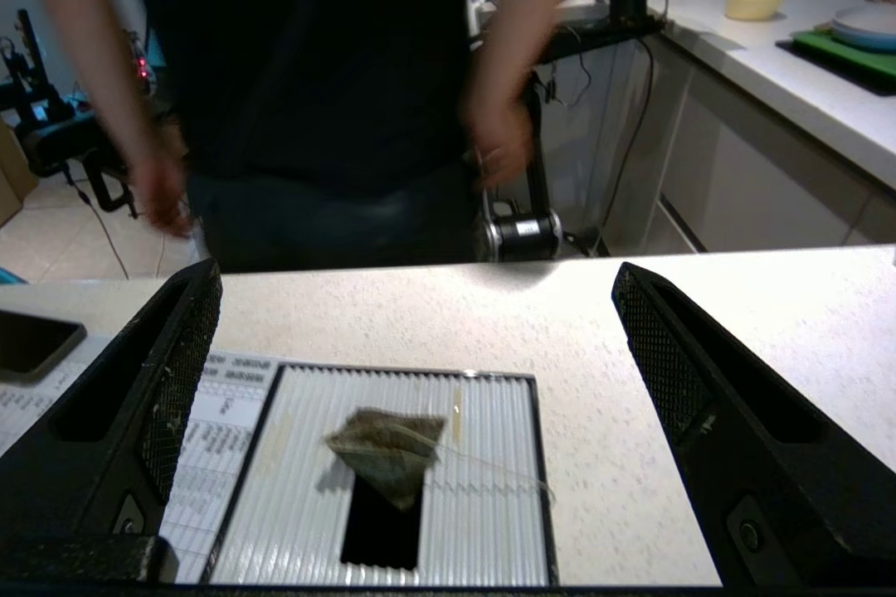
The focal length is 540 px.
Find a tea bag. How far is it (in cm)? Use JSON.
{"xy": [391, 452], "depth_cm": 23.1}
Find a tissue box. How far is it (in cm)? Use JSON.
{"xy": [489, 515], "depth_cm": 21.8}
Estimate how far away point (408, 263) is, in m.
0.694
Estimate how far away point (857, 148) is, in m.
0.763
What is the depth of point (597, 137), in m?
1.646
